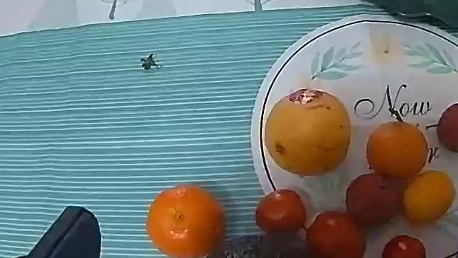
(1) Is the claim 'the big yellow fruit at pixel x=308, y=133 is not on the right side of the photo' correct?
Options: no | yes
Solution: no
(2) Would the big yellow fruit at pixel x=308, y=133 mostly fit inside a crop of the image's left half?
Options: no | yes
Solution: no
